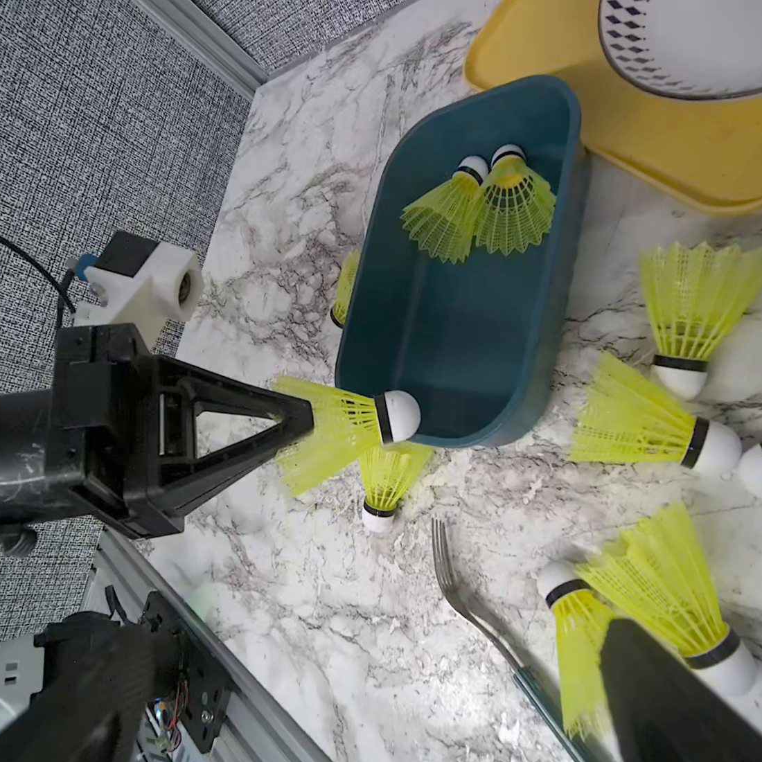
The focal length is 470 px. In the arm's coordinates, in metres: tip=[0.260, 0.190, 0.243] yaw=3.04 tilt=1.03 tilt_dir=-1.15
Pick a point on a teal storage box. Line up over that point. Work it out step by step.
Teal storage box: pixel (452, 332)
Where the gripper would land: (641, 616)
Offset right in the picture ≈ -0.104 m
Offset up in the picture ≈ 0.199 m
Picture right, in the arm's axes = (cos(yaw), sin(yaw)) = (cos(3.04), sin(3.04)) = (-0.995, 0.101)
Picture up, in the arm's axes = (-sin(yaw), cos(yaw)) = (-0.101, -0.995)
Move = offset right × picture right + offset up × picture up = -0.104 × (-0.995, 0.101) + 0.199 × (-0.101, -0.995) = (0.083, -0.209) m
Goal = tip + move = (0.260, 0.190) + (0.083, -0.209) = (0.343, -0.019) m
Length of the move = √(0.083² + (-0.209)²) = 0.225 m
Lined up before moving (within 0.02 m)? 0.225 ≥ 0.02, so no
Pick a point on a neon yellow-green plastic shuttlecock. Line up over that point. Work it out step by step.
Neon yellow-green plastic shuttlecock: pixel (516, 215)
Where the gripper would land: (641, 616)
Offset right in the picture ≈ -0.032 m
Offset up in the picture ≈ 0.261 m
Picture right, in the arm's axes = (cos(yaw), sin(yaw)) = (cos(3.04), sin(3.04)) = (-0.995, 0.101)
Picture up, in the arm's axes = (-sin(yaw), cos(yaw)) = (-0.101, -0.995)
Move = offset right × picture right + offset up × picture up = -0.032 × (-0.995, 0.101) + 0.261 × (-0.101, -0.995) = (0.005, -0.263) m
Goal = tip + move = (0.260, 0.190) + (0.005, -0.263) = (0.265, -0.073) m
Length of the move = √(0.005² + (-0.263)²) = 0.263 m
Lined up before moving (within 0.02 m)? 0.263 ≥ 0.02, so no
